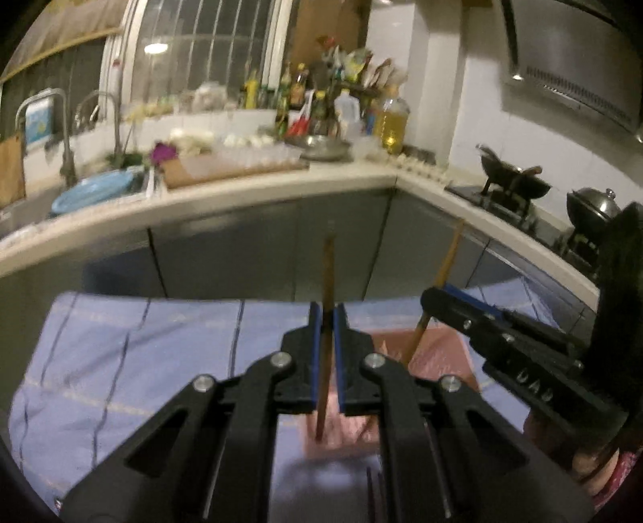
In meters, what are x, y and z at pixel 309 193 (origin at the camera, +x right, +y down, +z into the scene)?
(-0.039, -0.151, 0.613)

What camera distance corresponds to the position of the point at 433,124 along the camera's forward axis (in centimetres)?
102.6

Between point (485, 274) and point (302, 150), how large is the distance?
64.2 cm

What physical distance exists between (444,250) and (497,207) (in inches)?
9.76

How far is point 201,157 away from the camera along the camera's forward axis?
628 mm

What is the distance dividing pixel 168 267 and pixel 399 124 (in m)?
0.98

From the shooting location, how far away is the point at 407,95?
963mm

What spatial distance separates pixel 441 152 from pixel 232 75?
109.1cm

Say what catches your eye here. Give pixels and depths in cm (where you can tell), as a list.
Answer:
- blue cloth (133,354): 23.5 cm
- upright dark chopstick (328,274)

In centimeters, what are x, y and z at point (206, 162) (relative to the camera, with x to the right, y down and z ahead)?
(-32.3, -24.8, 59.3)

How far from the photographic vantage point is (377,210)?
0.83 meters

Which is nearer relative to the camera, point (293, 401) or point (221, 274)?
point (293, 401)

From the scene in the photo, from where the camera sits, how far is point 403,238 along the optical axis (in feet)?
2.78

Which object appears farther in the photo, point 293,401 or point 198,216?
point 198,216

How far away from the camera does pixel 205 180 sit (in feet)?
1.62

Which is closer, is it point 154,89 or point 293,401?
point 293,401

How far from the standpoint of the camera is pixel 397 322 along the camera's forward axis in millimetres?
382

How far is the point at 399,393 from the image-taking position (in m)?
0.07
